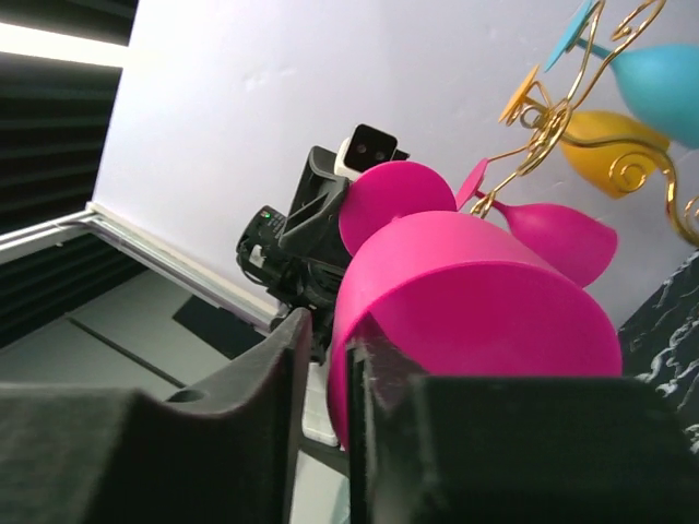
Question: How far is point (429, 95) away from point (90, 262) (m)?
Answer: 2.940

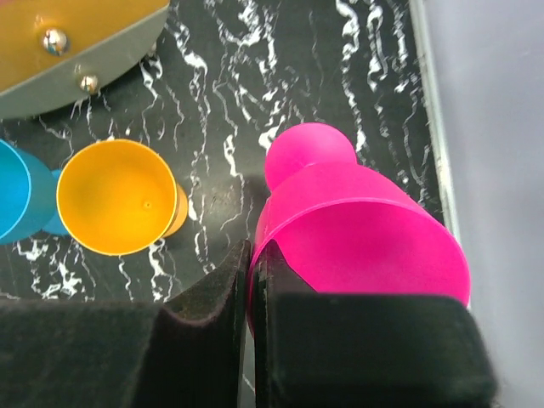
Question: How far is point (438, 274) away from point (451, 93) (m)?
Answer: 0.445

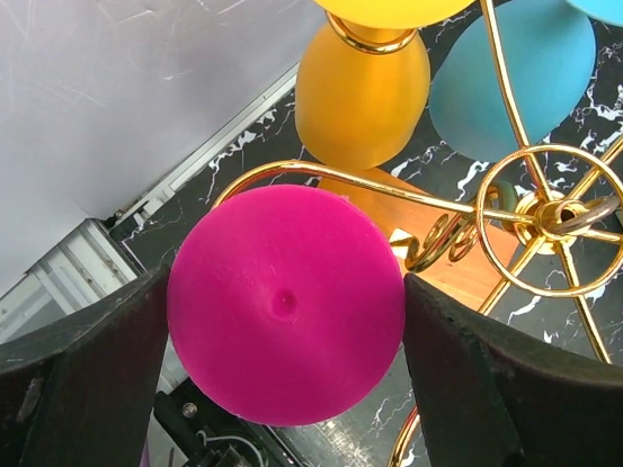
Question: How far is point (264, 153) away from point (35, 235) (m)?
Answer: 0.252

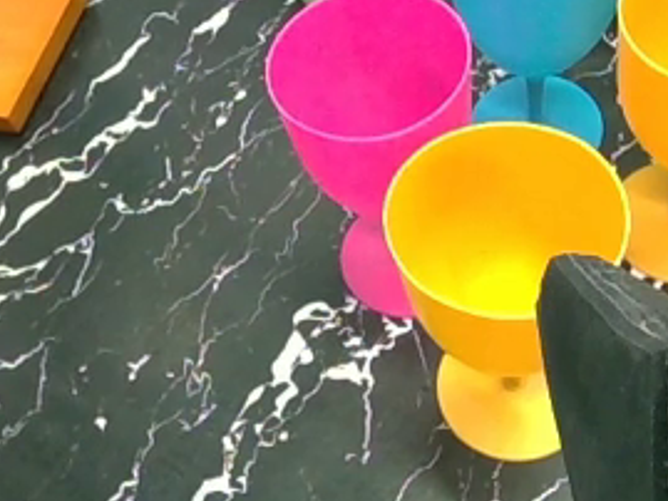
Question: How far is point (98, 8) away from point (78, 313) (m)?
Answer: 0.236

